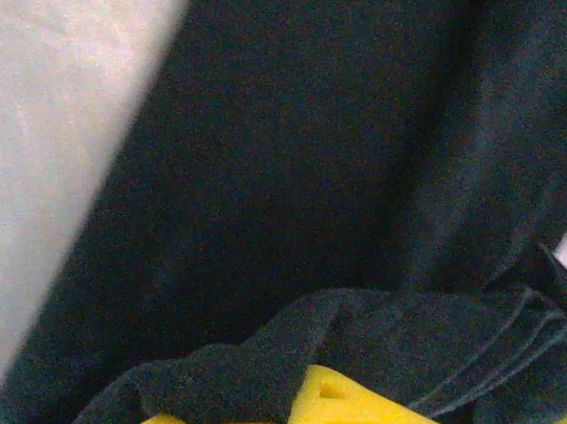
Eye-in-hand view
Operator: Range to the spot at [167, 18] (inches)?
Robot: From the lens, the spot at [167, 18] is about 5 inches away.
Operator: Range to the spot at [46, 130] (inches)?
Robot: From the lens, the spot at [46, 130] is about 5 inches away.
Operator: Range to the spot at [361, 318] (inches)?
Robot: From the lens, the spot at [361, 318] is about 6 inches away.
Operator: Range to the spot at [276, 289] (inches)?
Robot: From the lens, the spot at [276, 289] is about 7 inches away.
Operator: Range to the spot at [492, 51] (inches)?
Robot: From the lens, the spot at [492, 51] is about 7 inches away.
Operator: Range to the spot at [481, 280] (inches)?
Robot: From the lens, the spot at [481, 280] is about 9 inches away.
